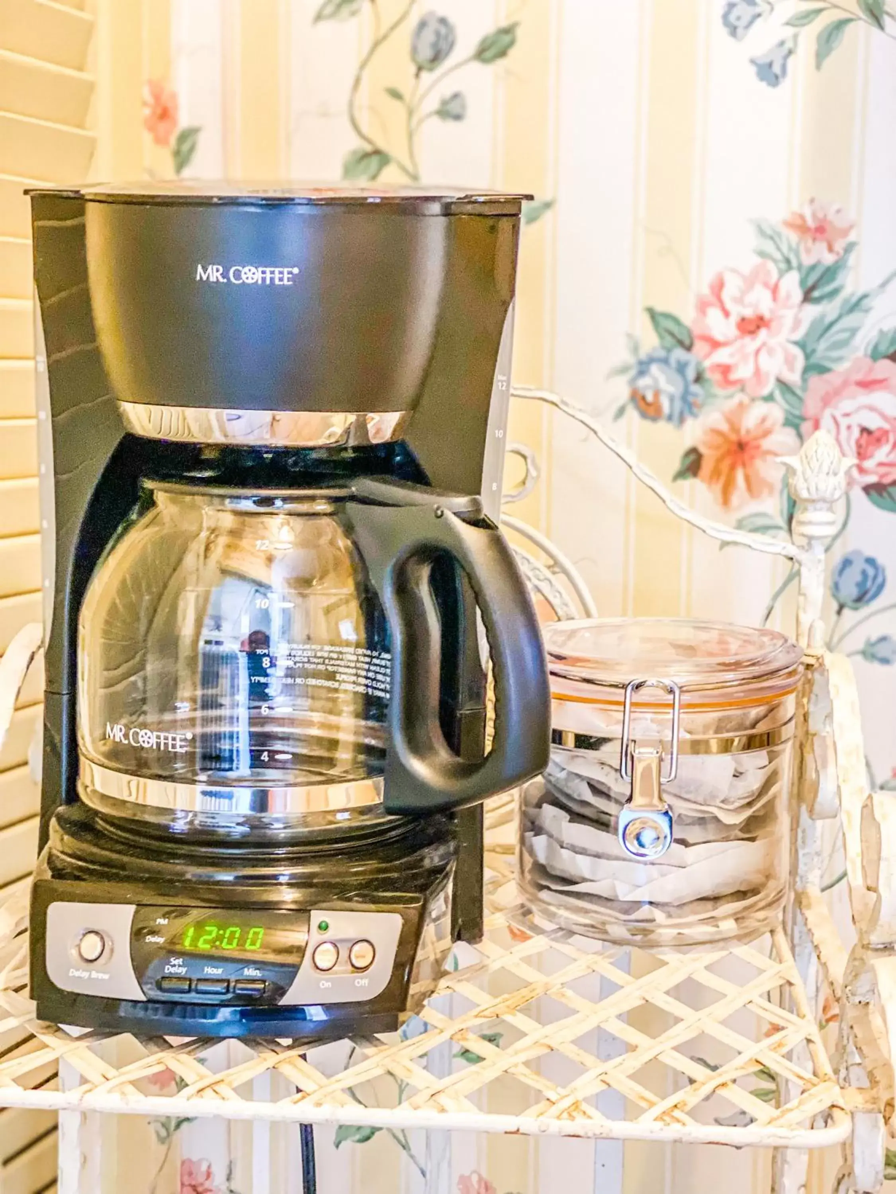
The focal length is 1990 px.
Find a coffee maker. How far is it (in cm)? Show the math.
Pixel: (270, 602)
Edges: (252, 1032), (288, 190)
Span in the image = √((288 − 252)² + (1032 − 190)²) = 843 px
Actual span ≈ 34.1 cm
Distance = focal length × actual span / span in the image = 1990 × 34.1 / 843 = 80.5 cm
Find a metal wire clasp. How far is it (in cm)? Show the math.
Pixel: (648, 780)
Edges: (643, 856), (652, 679)
Span in the image = √((652 − 643)² + (856 − 679)²) = 177 px
Actual span ≈ 7.5 cm
Distance = focal length × actual span / span in the image = 1990 × 7.5 / 177 = 84.3 cm
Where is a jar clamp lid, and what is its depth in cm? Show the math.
Pixel: (688, 685)
Edges: (552, 738), (801, 654)
Span in the image = √((801 − 552)² + (738 − 654)²) = 263 px
Actual span ≈ 11.6 cm
Distance = focal length × actual span / span in the image = 1990 × 11.6 / 263 = 87.8 cm
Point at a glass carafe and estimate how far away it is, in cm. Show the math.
Pixel: (282, 658)
Edges: (81, 687), (533, 622)
Span in the image = √((533 − 81)² + (687 − 622)²) = 457 px
Actual span ≈ 18.9 cm
Distance = focal length × actual span / span in the image = 1990 × 18.9 / 457 = 82.3 cm
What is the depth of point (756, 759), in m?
0.879
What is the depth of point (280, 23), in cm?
112.2
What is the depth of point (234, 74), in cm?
113.5
